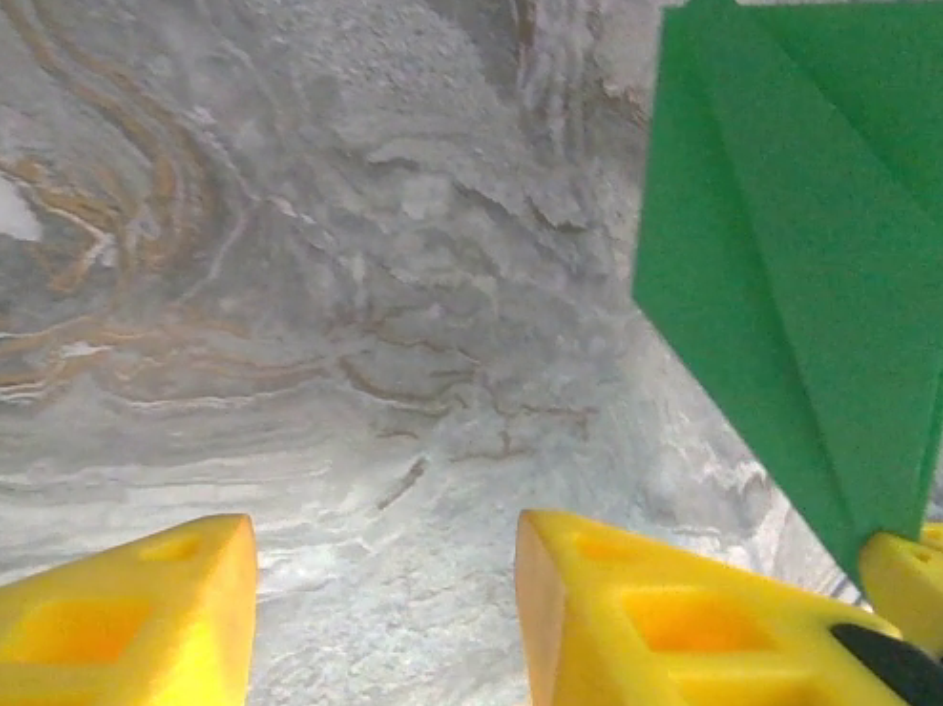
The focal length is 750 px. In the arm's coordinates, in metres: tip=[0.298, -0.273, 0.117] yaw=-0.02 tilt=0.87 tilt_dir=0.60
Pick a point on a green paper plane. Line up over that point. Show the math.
Green paper plane: at (806, 228)
Spot straight below the gripper: (68, 433)
Gap right in the image ≈ 0.170 m
Gap up in the image ≈ 0.047 m
Image right, in the arm's axes = (cos(yaw), sin(yaw)) = (cos(-0.02), sin(-0.02)) = (1.000, -0.020)
Image up, in the arm's axes = (-sin(yaw), cos(yaw)) = (0.020, 1.000)
Move = gap right × image right + gap up × image up = 0.170 × (1.000, -0.020) + 0.047 × (0.020, 1.000) = (0.171, 0.044) m
New position = tip + move = (0.298, -0.273) + (0.171, 0.044) = (0.469, -0.229) m
Distance to move = √(0.171² + 0.044²) = 0.177 m
Lined up before moving (within 0.02 m)? 0.177 ≥ 0.02, so no
